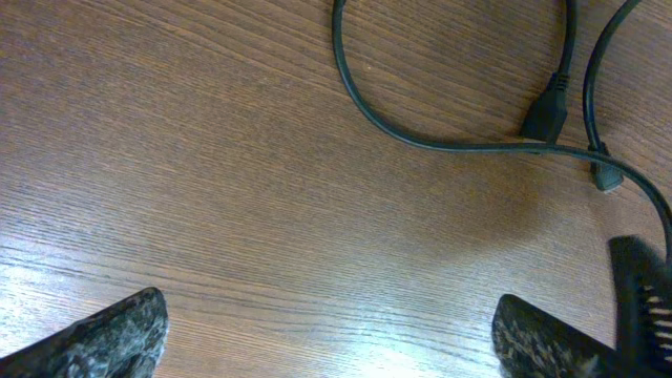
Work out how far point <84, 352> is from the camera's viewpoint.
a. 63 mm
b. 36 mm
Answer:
a.
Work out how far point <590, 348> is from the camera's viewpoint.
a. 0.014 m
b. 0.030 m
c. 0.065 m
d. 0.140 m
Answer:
c.
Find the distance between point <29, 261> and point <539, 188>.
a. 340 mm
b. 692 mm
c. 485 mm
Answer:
a.
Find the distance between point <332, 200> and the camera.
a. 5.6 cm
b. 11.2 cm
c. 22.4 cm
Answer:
c.
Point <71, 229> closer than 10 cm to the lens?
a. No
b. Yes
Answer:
a.
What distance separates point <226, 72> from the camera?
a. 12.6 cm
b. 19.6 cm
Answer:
b.
